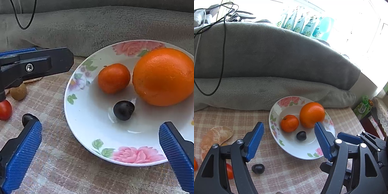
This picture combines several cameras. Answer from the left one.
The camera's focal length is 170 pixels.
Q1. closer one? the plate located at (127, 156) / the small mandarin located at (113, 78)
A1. Closer: the plate

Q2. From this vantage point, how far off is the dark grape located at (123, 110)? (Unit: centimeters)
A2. The depth is 19cm.

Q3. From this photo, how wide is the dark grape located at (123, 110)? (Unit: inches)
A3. Approximately 1in.

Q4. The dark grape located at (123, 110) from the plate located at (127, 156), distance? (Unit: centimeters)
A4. About 6cm.

